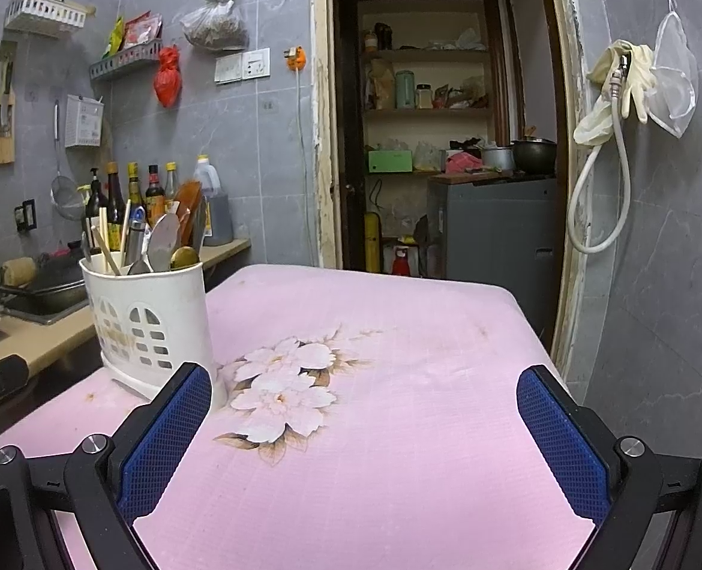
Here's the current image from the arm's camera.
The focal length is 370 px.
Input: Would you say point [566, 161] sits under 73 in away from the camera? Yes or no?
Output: yes
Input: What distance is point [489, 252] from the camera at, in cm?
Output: about 130.6 cm
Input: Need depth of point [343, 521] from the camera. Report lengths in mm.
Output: about 192 mm
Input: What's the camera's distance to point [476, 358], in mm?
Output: about 363 mm
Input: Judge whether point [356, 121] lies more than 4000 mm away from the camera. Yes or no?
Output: no
